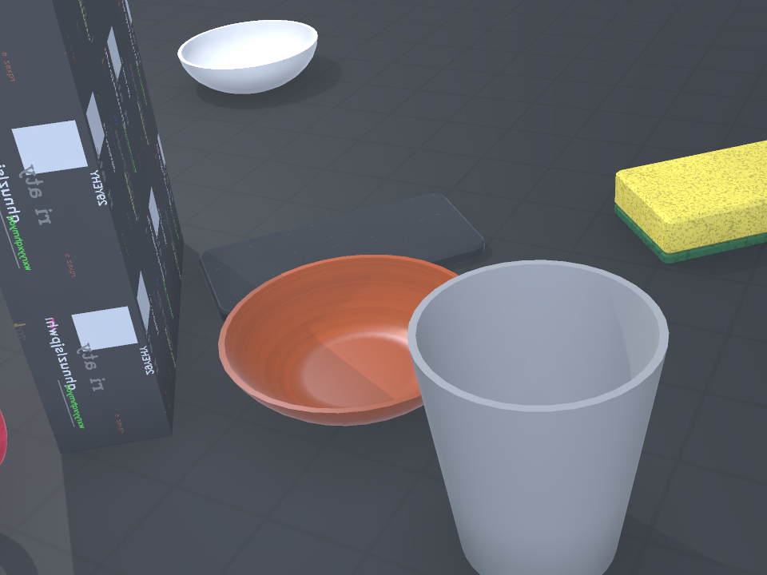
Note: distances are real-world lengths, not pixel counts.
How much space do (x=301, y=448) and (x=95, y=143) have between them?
0.16 m

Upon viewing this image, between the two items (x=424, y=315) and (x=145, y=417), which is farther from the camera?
(x=145, y=417)

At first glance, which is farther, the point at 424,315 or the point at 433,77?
the point at 433,77

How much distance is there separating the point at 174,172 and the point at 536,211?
267mm

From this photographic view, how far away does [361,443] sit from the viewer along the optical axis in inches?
17.96

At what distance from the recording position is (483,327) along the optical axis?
1.273 ft

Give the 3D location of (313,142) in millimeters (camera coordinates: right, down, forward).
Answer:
(-52, -108, 740)

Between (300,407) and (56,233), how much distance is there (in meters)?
0.12

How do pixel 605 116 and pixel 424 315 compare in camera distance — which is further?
pixel 605 116

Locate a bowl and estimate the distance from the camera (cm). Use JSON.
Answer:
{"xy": [248, 52], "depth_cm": 88.6}

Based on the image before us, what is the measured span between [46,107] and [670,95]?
513 mm

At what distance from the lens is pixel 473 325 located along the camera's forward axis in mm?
386

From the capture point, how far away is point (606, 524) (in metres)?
0.36

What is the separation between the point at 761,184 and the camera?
1.854 feet

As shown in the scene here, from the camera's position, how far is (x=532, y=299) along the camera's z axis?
38.6 cm

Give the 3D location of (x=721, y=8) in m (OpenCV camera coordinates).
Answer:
(0.307, -0.253, 0.902)

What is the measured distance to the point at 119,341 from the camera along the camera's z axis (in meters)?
0.44

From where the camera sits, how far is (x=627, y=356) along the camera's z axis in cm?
36.9
